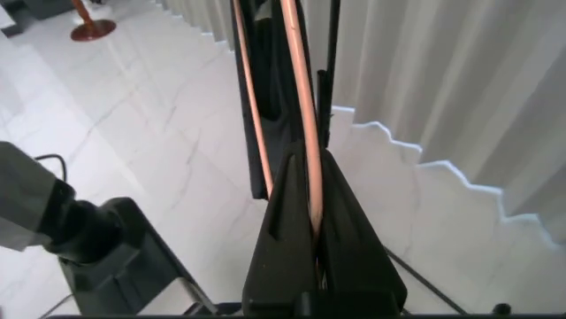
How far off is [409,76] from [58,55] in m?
2.82

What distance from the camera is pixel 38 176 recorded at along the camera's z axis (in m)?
0.35

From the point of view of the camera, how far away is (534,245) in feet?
3.73

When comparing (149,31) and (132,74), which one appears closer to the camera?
(132,74)

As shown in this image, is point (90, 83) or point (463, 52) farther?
point (90, 83)

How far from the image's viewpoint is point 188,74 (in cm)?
209.4

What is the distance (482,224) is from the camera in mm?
1214

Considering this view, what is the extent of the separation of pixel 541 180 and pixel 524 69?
426 millimetres

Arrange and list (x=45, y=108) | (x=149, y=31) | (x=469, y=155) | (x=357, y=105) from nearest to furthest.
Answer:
(x=469, y=155) < (x=357, y=105) < (x=45, y=108) < (x=149, y=31)

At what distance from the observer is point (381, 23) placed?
1.23 meters

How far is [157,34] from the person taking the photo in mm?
2525

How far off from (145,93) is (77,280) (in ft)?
5.83

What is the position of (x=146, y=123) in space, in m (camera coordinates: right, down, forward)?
(-0.847, -0.224, 1.783)

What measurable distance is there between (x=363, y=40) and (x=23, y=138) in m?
2.12

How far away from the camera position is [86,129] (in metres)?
1.79

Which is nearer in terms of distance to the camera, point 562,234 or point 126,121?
point 562,234

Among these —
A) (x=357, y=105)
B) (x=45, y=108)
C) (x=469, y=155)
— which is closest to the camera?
(x=469, y=155)

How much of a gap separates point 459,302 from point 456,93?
2.621 feet

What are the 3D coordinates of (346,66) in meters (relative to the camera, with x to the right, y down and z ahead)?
(0.352, -0.503, 1.535)

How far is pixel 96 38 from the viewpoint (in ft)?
8.43

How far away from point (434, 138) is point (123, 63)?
2.30m

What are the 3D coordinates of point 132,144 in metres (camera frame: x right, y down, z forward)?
(-0.881, -0.085, 1.677)

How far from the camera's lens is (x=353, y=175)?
56.46 inches
